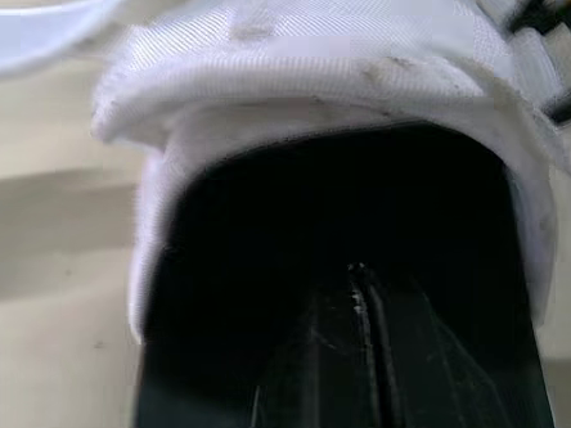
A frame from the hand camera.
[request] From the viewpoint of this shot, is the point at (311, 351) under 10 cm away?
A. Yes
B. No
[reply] A
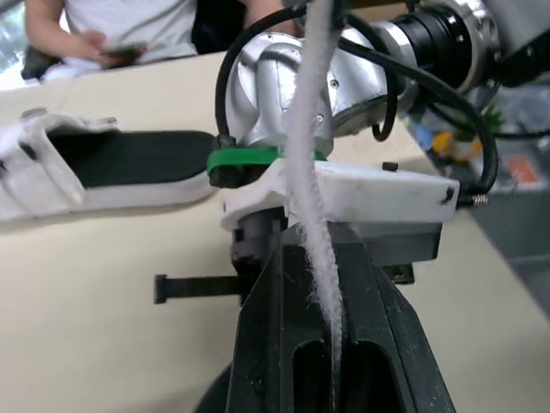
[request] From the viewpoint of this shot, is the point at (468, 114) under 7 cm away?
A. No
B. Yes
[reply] A
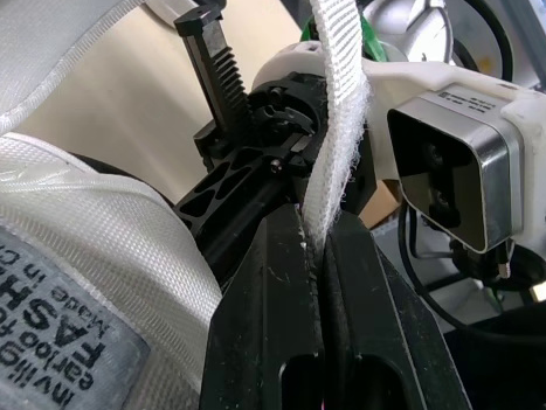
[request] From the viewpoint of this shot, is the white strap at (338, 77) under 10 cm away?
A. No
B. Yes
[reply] B
